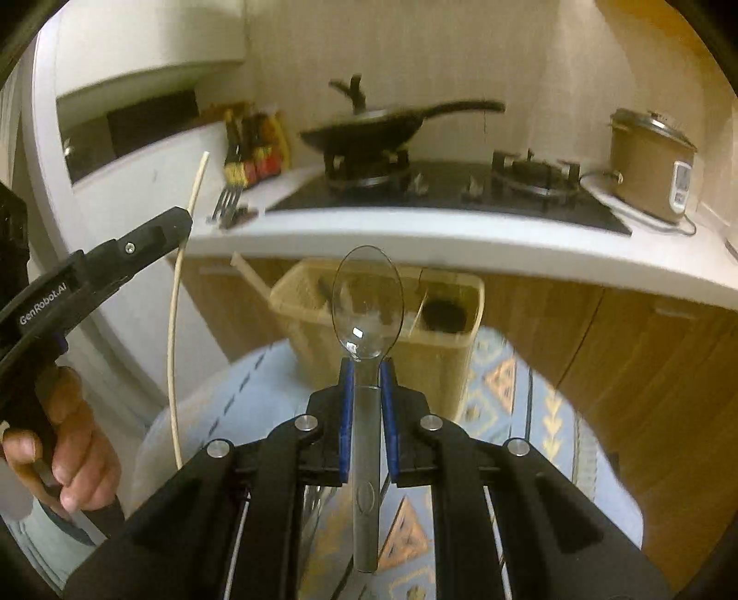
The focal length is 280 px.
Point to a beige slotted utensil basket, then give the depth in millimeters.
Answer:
[443,365], 205 millimeters

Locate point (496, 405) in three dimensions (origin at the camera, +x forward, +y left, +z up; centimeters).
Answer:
(27.8, -14.4, -11.7)

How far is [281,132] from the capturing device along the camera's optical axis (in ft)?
2.887

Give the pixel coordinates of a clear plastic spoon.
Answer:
(368,303)

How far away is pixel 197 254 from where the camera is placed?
57.8cm

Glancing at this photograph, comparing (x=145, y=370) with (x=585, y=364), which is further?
(x=145, y=370)

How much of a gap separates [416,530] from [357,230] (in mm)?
391

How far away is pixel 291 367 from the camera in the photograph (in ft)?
1.232

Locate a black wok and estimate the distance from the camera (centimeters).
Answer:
(369, 129), 49.8 centimeters

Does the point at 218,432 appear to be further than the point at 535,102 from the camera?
No

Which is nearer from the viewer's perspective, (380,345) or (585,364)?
(380,345)

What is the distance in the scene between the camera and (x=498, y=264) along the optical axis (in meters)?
0.370

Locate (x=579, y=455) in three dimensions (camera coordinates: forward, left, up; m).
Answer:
(0.201, -0.222, -0.162)

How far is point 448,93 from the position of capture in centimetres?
67.7

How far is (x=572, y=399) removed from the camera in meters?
0.498

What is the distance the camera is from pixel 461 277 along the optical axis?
233mm

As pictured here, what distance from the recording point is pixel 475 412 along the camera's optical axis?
0.278 metres

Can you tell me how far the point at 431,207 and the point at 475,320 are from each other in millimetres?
304

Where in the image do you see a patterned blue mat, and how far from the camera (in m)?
[517,397], 0.278 m

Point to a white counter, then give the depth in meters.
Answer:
(461, 240), 0.368 meters

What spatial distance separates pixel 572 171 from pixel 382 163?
465 millimetres

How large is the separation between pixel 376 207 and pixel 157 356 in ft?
2.299
